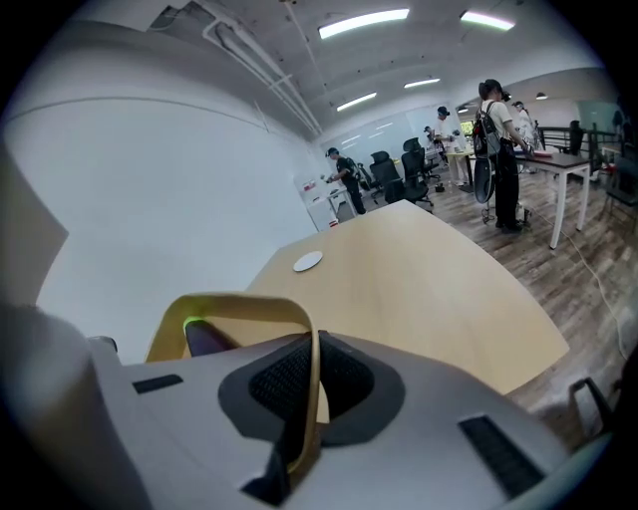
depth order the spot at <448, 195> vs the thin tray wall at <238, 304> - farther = The spot at <448, 195>.
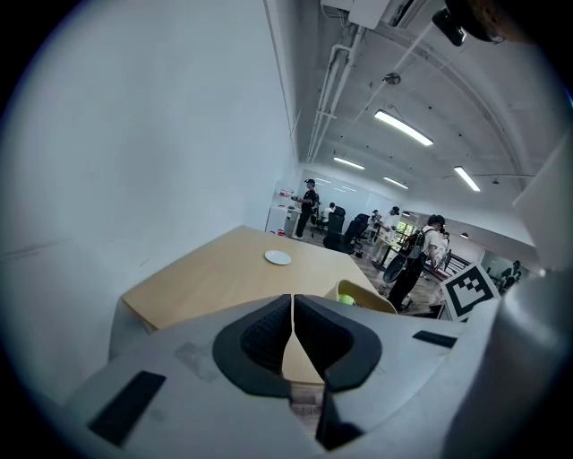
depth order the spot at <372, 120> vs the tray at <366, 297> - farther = The spot at <372, 120>.
